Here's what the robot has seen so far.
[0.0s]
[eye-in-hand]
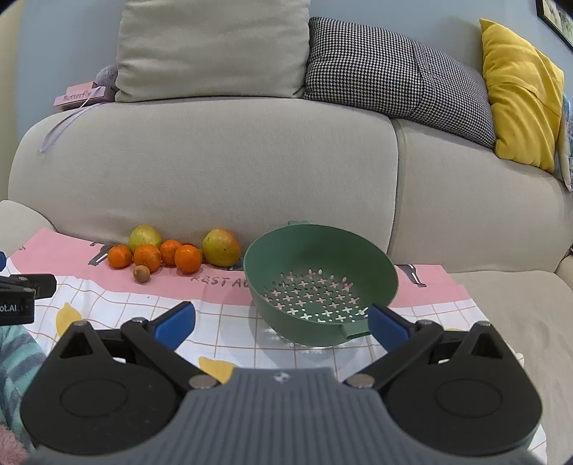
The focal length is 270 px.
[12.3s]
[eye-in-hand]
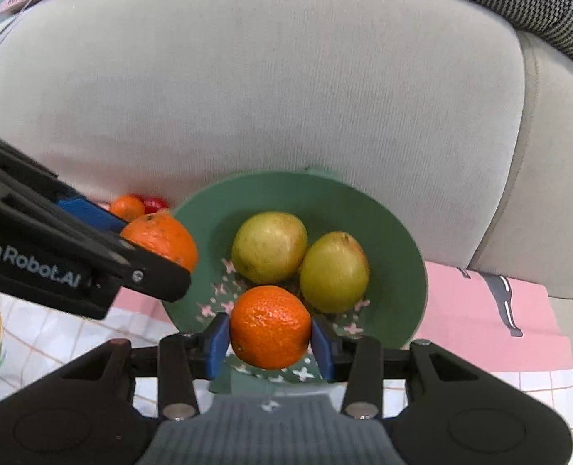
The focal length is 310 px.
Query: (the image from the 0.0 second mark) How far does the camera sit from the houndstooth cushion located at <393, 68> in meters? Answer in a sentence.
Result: The houndstooth cushion located at <393, 68> sits about 0.43 m away.
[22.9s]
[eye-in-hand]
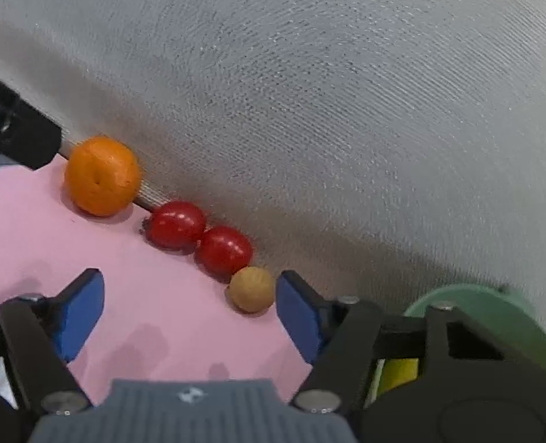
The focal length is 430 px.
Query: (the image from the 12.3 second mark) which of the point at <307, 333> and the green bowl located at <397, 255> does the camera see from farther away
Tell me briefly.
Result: The green bowl located at <397, 255>, by depth.
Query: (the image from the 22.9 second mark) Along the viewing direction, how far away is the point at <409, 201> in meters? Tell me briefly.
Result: Close to 0.23 m.
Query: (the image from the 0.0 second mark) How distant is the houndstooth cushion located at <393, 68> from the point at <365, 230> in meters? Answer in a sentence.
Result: I'd say 0.34 m.
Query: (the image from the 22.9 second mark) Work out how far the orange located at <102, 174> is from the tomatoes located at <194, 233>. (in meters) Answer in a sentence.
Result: It comes to 0.06 m.
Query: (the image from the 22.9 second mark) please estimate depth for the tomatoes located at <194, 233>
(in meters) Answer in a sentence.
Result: The camera is 0.25 m from the tomatoes located at <194, 233>.
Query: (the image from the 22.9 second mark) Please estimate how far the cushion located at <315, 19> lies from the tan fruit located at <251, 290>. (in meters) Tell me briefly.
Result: Straight line: 0.15 m.
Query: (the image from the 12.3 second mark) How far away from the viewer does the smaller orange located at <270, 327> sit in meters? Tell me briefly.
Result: 0.12 m or so.
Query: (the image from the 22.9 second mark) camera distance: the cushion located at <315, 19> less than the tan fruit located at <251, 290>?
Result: Yes.
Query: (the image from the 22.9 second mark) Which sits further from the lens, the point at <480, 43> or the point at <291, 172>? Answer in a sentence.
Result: My answer is the point at <291, 172>.
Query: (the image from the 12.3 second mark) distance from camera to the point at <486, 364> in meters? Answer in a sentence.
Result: I'd estimate 0.26 m.
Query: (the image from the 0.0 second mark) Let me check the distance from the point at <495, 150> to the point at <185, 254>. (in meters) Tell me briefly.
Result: Just about 0.72 m.
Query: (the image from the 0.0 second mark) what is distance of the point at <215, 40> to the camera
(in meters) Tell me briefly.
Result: Maybe 0.39 m.
